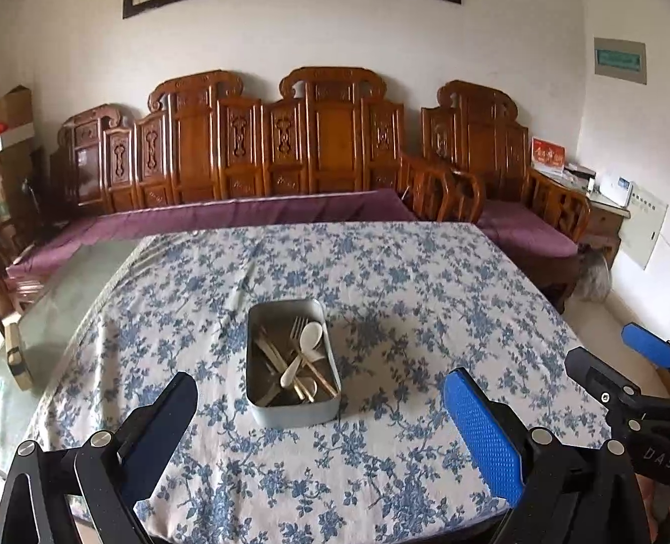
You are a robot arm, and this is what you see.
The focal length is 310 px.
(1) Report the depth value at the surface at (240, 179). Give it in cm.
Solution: 143.3
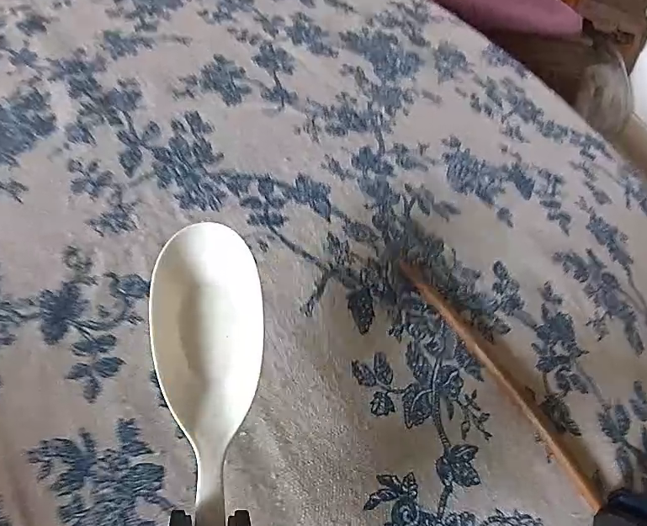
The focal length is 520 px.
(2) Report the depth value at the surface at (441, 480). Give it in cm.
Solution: 15.3
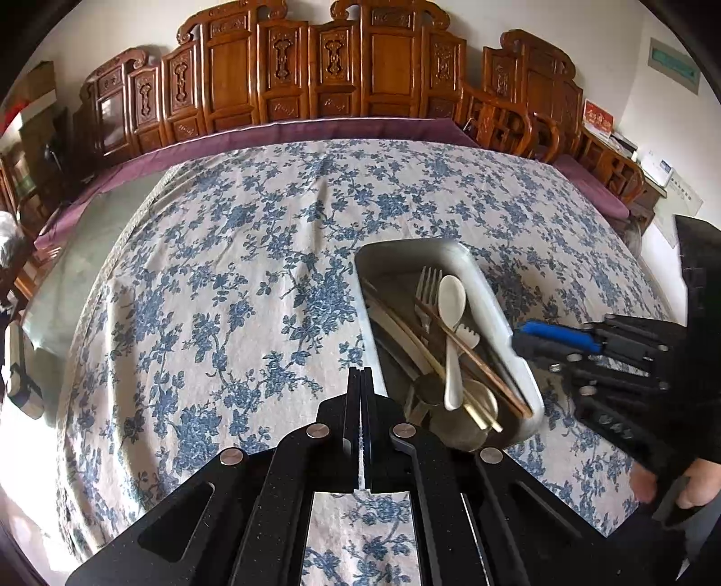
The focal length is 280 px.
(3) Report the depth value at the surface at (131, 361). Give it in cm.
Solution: 23.1
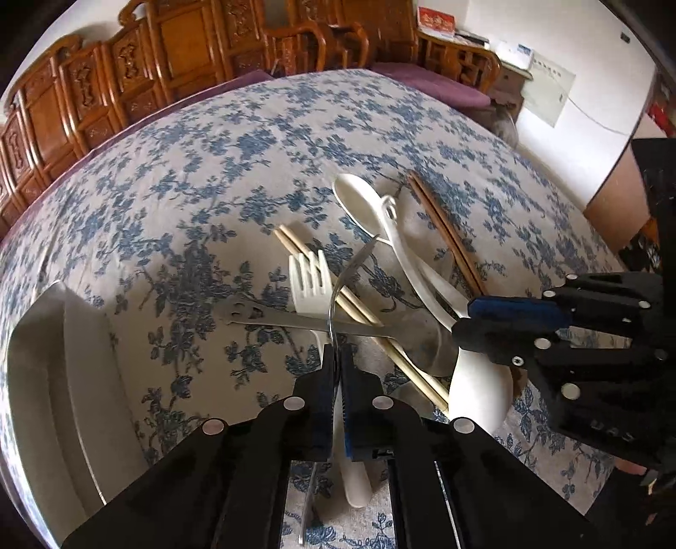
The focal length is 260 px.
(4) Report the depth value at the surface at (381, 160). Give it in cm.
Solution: 24.5
